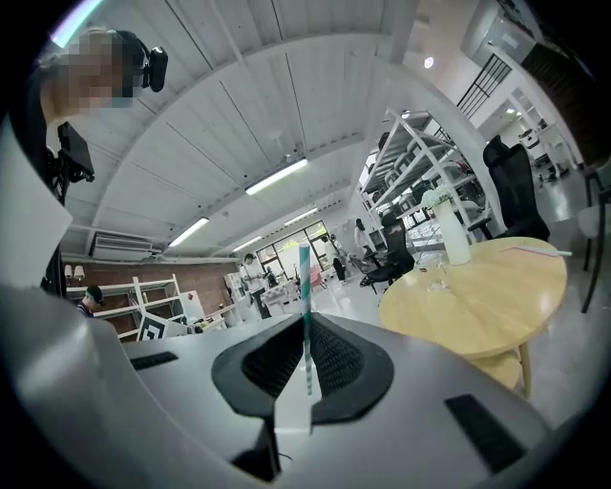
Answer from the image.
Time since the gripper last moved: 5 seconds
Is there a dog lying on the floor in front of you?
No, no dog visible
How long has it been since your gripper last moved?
5 seconds
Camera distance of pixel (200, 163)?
The estimated depth of pixel (200, 163) from the camera is 1.70 m.
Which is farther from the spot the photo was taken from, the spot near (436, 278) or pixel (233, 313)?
Comparing pixel (233, 313) and the spot near (436, 278), the more distant object is pixel (233, 313).
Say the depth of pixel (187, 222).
Along the camera's viewing axis, pixel (187, 222) is 2.73 m out.
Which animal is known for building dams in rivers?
The beaver
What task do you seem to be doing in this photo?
Handling a thin striped stick
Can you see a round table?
Yes, there is a round table on the right.
